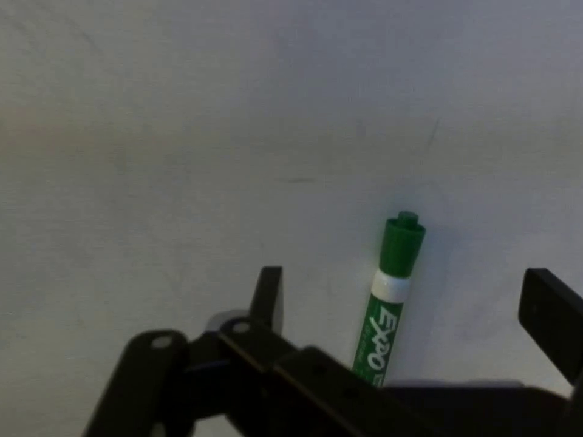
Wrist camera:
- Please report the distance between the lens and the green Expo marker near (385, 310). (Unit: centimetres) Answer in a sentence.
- The depth is 20 cm.
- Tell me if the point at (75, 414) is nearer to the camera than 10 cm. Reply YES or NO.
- NO
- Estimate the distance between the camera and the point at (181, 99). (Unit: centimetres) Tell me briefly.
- About 19 cm from the camera.
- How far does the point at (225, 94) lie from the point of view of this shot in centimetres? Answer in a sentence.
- I'd say 19 cm.
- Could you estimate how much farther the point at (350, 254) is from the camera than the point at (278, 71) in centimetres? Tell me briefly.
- Around 3 cm deeper.
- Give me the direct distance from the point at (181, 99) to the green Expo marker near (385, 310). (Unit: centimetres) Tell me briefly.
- 13 cm
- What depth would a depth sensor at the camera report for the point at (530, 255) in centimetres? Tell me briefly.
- Maybe 22 cm.
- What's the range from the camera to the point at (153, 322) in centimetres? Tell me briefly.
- Around 22 cm.
